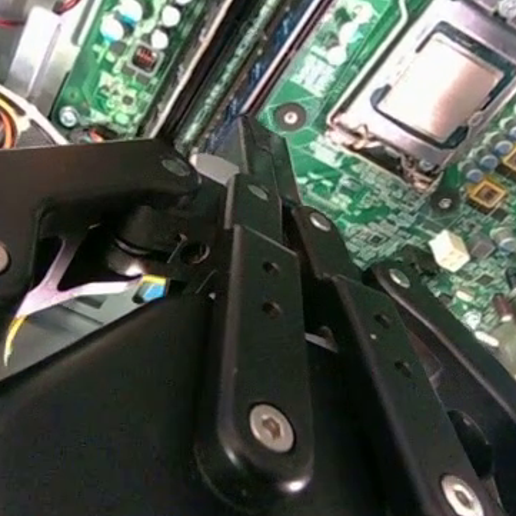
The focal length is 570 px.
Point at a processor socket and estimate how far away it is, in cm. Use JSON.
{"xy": [426, 97], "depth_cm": 20.2}
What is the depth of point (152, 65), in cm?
20.1
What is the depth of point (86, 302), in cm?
29.7
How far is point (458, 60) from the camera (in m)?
0.193
